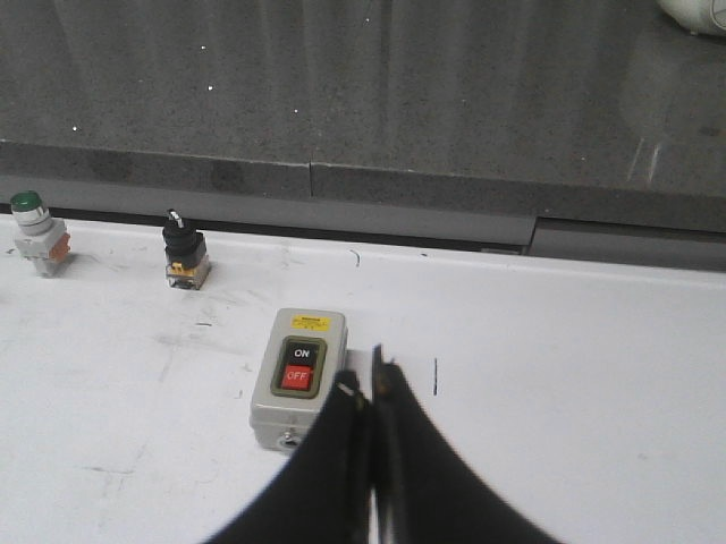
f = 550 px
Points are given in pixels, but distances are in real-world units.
What distance is there between the spot at pixel <289, 115> and the spot at pixel <506, 337>? Answer: Around 31.7 cm, point to point.
What distance is there between the spot at pixel <435, 273> and the spot at pixel <343, 205>? Answer: Around 11.4 cm, point to point.
What distance is there between the spot at pixel <169, 78> and the spot at pixel <362, 309>? Answer: Around 37.5 cm, point to point.
Does the spot at pixel <506, 337> lie beyond 90 cm of the camera? Answer: No.
Farther one, the spot at pixel <362, 309> or the spot at pixel <289, 115>? Answer: The spot at pixel <289, 115> is further away.
Where along the depth axis is the spot at pixel <343, 205>, counting from the camera? Answer: It's about 55.5 cm away.
what depth is the spot at pixel <435, 273> at Answer: 53.9 cm or so.
Depth reading at the spot at pixel <169, 78>? Answer: Somewhere near 65.4 cm.
